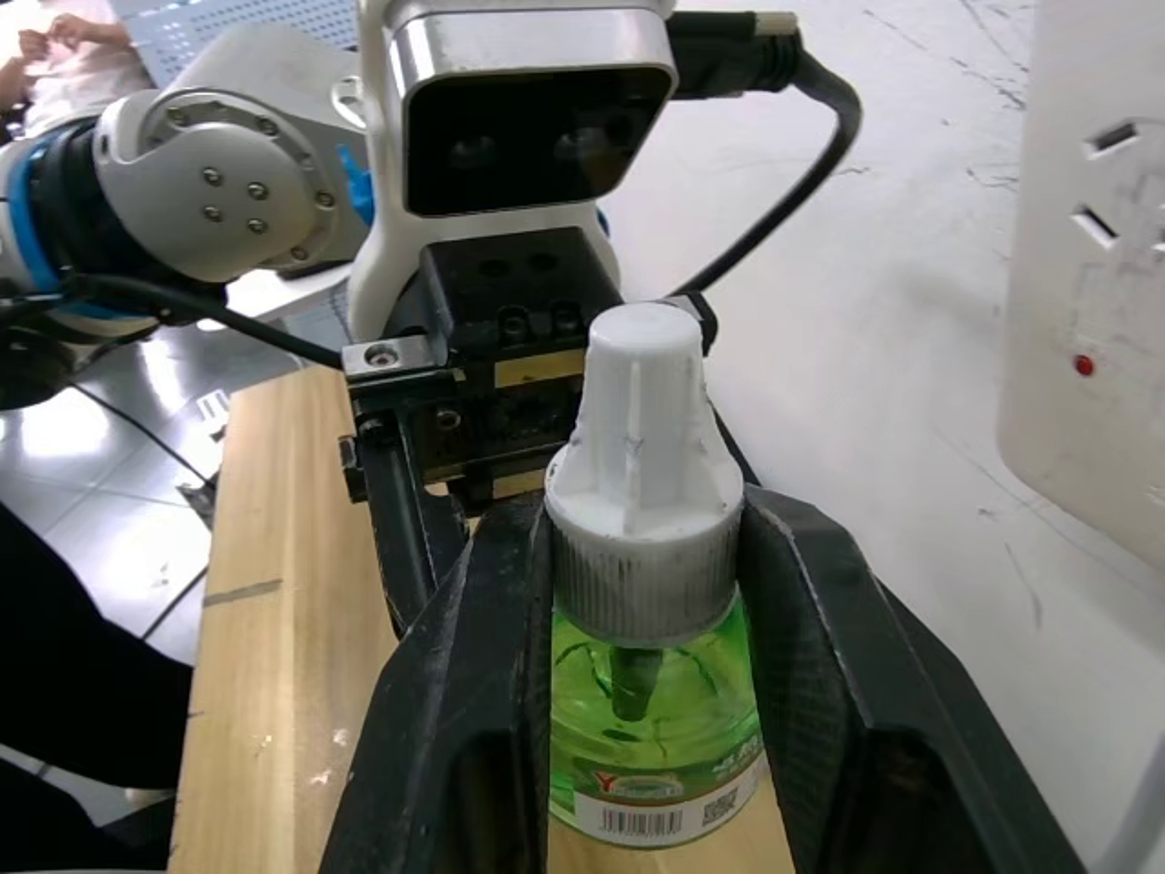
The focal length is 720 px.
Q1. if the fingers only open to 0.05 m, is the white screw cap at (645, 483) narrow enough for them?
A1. yes

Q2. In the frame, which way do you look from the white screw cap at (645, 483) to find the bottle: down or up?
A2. down

